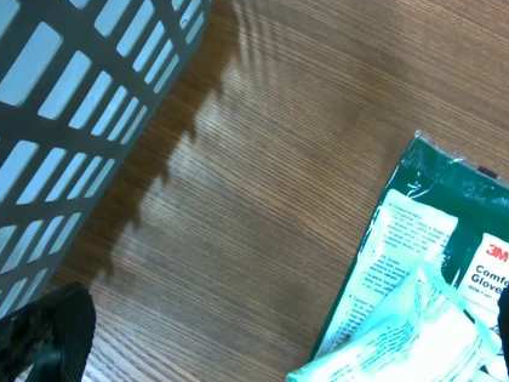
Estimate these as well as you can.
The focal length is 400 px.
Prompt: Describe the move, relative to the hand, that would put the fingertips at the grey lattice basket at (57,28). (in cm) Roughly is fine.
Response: Estimate: 7 centimetres to the left, 6 centimetres up and 6 centimetres forward.

